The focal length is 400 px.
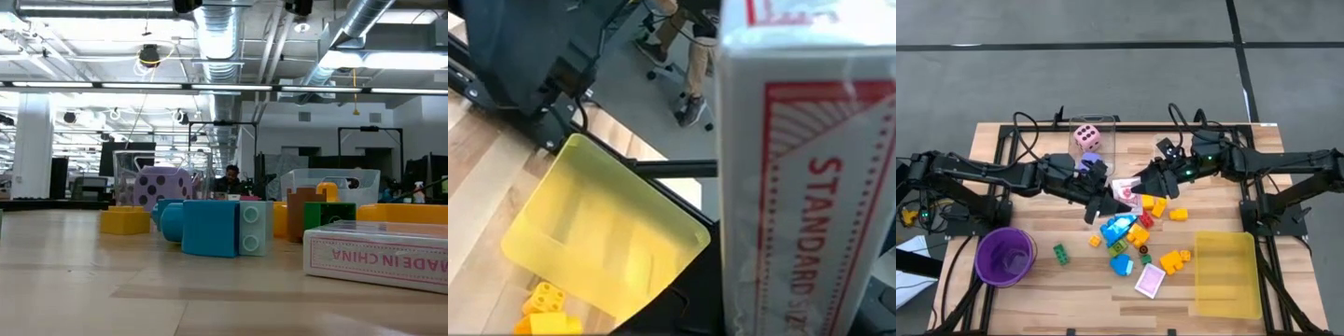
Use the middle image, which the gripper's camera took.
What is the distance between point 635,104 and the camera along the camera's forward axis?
2.81 meters

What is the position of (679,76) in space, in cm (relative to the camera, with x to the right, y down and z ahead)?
(7.5, -78.3, 346.7)

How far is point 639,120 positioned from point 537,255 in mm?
2284

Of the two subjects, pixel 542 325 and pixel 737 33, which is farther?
pixel 542 325

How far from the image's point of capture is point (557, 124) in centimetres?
58.9

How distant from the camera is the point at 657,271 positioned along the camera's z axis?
588 mm

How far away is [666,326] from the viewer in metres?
0.06

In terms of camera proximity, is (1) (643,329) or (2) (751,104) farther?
(1) (643,329)

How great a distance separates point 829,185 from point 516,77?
0.08 meters

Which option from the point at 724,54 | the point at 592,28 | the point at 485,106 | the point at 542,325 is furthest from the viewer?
the point at 485,106

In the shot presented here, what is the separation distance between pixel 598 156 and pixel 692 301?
1.724ft

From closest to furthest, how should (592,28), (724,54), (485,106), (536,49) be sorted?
(724,54)
(536,49)
(592,28)
(485,106)

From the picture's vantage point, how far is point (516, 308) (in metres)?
0.42

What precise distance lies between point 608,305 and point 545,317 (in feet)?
0.31

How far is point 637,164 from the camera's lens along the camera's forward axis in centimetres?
61.4

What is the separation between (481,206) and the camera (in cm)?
46.8

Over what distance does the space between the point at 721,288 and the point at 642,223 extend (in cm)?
56.5

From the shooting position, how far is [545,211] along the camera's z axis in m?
0.53

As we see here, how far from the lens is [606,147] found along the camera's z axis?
26.71 inches

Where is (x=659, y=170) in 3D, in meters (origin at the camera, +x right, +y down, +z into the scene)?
(-0.016, 0.004, 0.610)

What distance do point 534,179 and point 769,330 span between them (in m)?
0.53

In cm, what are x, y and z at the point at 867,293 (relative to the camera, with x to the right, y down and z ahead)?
(3.5, 2.3, 6.6)

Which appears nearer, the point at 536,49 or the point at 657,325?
the point at 657,325
